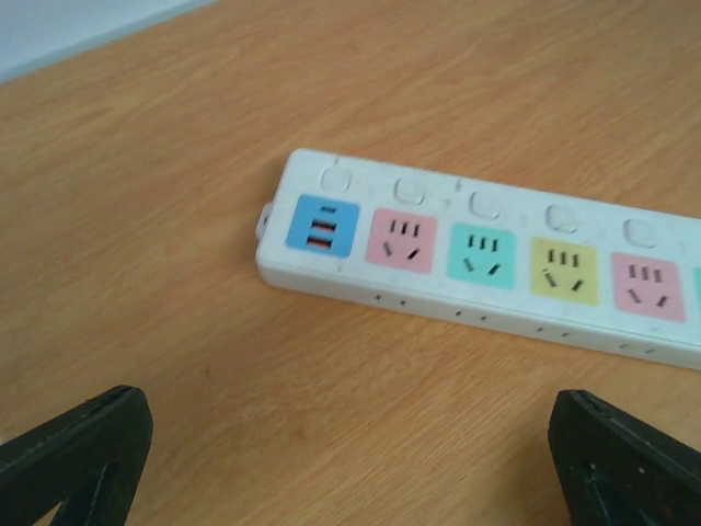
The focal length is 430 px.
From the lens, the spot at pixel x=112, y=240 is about 25.5 cm away.
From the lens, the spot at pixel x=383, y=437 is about 20.9 cm away.
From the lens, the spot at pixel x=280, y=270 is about 22.0 cm away.
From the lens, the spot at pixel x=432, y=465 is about 20.4 cm away.
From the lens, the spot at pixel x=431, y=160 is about 28.5 cm away.
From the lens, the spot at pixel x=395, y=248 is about 22.2 cm away.
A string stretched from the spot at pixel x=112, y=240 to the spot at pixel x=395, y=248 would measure 16.9 cm.
